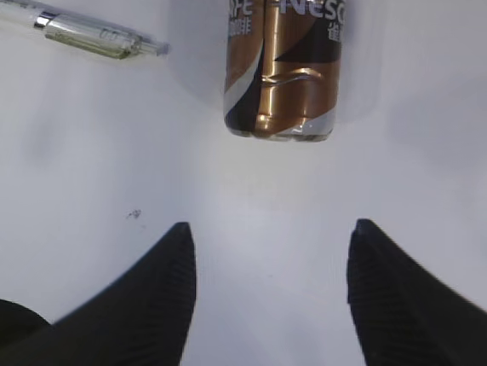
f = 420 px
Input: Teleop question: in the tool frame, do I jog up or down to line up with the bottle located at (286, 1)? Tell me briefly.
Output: The gripper should go up.
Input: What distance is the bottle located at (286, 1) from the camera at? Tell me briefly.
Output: 7.4 inches from the camera.
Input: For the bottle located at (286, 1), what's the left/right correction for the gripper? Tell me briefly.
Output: Best guess: 0.4 inches right.
